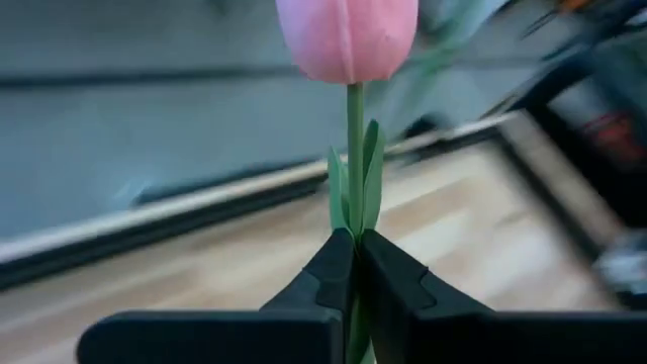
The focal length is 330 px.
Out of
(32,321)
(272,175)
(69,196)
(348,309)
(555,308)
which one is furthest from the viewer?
(69,196)

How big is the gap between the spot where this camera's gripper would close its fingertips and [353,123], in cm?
4.0

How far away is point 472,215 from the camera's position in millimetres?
505

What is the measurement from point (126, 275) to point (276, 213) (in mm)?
157

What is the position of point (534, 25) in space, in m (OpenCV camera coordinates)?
(2.586, -1.980, 4.027)

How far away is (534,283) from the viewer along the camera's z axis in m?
0.478

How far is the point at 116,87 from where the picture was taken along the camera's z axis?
1.373 metres

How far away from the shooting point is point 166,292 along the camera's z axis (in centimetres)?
29.2

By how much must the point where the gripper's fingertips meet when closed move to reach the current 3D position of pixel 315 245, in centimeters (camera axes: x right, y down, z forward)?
(-2.2, 5.0, 26.6)

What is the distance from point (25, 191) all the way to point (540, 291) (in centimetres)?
141.2

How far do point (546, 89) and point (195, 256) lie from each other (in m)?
1.000

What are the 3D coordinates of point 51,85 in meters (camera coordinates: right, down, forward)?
(-1.078, -0.389, 1.266)

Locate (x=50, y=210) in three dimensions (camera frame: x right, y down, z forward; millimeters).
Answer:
(-889, 83, 1041)

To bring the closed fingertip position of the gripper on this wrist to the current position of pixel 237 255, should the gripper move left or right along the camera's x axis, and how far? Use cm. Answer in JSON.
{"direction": "left", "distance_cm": 10.2}

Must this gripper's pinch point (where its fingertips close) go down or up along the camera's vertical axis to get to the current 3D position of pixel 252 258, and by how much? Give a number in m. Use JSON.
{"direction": "down", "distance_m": 0.057}

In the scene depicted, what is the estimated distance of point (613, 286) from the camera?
526mm

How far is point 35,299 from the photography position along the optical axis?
255 mm

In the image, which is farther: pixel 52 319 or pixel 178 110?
pixel 178 110

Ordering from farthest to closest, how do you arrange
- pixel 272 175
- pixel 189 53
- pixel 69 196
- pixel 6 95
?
pixel 189 53
pixel 6 95
pixel 69 196
pixel 272 175

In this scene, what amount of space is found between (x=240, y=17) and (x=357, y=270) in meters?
2.195

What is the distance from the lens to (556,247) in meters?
0.543

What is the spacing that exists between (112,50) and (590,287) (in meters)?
1.861

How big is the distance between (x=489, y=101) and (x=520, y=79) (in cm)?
75.5

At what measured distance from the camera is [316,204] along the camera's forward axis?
405mm

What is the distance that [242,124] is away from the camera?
152.5 cm

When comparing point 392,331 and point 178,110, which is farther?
point 178,110
